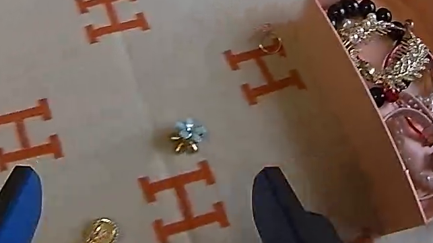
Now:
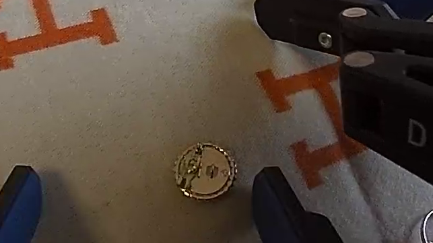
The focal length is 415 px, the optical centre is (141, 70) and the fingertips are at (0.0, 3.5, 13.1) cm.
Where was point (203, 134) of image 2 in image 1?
[103, 213]
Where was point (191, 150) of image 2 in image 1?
[96, 223]
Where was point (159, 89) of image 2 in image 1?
[84, 187]
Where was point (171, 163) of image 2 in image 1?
[85, 229]
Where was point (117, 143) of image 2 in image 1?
[60, 217]
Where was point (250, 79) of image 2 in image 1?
[135, 182]
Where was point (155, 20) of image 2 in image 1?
[85, 144]
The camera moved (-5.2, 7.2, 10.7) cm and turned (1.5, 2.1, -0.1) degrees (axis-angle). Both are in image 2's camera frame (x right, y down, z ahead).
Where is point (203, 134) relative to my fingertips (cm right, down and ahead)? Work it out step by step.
Match in image 1: (103, 213)
Lens distortion: small
Corrected for the turn = (103, 213) rotated by (-1.5, -2.1, 0.1) degrees = (87, 226)
Shift in x = 87 - 203 = -116 px
Pixels from centre = 87 - 141 = -54 px
Depth = (focal length × move right - pixels from centre × move ahead) / shift = (415 × (-5.2) - (-54) × 10.7) / (-116) = (-2158 - (-577.8)) / (-116) = -1580.2 / (-116) = 13.6 cm
Right of the camera = (x - centre x) × depth / focal length = (203 - 141) × 13.6 / 415 = 2.0 cm
Down from the camera = (y - centre y) × depth / focal length = (134 - 70) × 13.6 / 415 = 2.1 cm
Offset = (right, down, depth) - fingertips = (2.0, 2.1, 13.6) - (0.0, 3.5, 13.1) = (2.0, -1.4, 0.5) cm
Would the fingertips close on that exact spot? maybe
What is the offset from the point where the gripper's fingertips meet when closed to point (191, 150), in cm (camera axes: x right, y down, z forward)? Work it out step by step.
Match in image 1: (96, 223)
Lens distortion: small
Corrected for the turn = (96, 223) rotated by (-1.5, -2.1, 0.1) degrees = (80, 236)
Shift in x = 80 - 191 = -111 px
Pixels from centre = 80 - 141 = -61 px
Depth = (focal length × move right - pixels from centre × move ahead) / shift = (415 × (-5.2) - (-61) × 10.7) / (-111) = (-2158 - (-652.7)) / (-111) = -1505.3 / (-111) = 13.6 cm
Right of the camera = (x - centre x) × depth / focal length = (191 - 141) × 13.6 / 415 = 1.6 cm
Down from the camera = (y - centre y) × depth / focal length = (150 - 70) × 13.6 / 415 = 2.6 cm
Offset = (right, down, depth) - fingertips = (1.6, 2.6, 13.6) - (0.0, 3.5, 13.1) = (1.6, -0.9, 0.5) cm
Would the fingertips close on that exact spot? maybe
